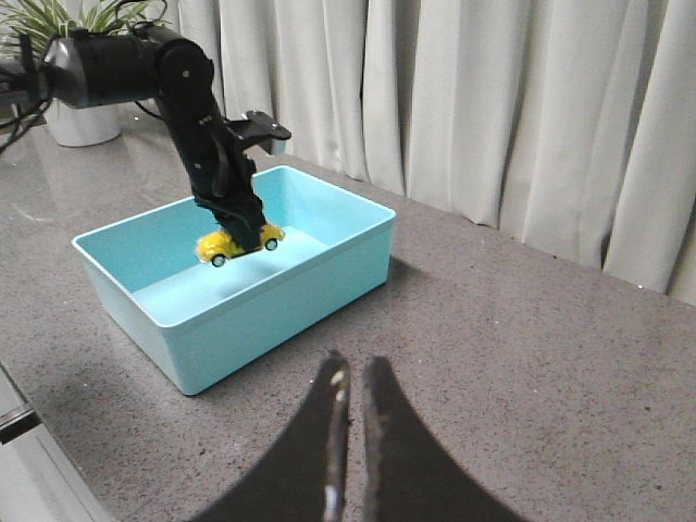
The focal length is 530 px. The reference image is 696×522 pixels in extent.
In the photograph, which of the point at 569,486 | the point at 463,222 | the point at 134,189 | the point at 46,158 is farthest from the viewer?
the point at 46,158

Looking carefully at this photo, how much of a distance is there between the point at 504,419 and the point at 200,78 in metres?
0.425

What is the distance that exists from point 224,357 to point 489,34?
1.753ft

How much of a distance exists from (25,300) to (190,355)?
1.068ft

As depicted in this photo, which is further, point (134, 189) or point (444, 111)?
point (134, 189)

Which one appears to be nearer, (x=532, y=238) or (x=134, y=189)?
(x=532, y=238)

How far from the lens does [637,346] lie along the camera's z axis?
59.6 centimetres

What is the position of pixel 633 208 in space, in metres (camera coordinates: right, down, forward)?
(0.342, -0.050, 0.652)

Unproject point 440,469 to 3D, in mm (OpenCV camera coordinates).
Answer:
(12, 30, 73)

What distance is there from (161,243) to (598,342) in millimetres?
550

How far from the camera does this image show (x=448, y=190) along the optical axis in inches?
33.84

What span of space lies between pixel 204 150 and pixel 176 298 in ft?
0.787

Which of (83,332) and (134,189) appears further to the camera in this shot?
(134,189)

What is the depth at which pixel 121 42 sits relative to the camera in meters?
0.447

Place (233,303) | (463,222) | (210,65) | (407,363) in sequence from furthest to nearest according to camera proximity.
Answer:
(463,222), (407,363), (233,303), (210,65)

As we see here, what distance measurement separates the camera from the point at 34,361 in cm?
59.5

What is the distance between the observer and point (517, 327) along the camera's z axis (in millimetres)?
628

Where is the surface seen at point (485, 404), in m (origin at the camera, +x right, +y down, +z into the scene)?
(0.132, 0.152, 0.528)

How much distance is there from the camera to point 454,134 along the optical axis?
2.609ft

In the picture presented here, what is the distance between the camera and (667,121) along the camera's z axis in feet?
1.934

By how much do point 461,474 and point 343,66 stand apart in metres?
0.904

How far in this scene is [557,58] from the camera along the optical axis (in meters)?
0.636

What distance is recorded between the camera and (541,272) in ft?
2.372
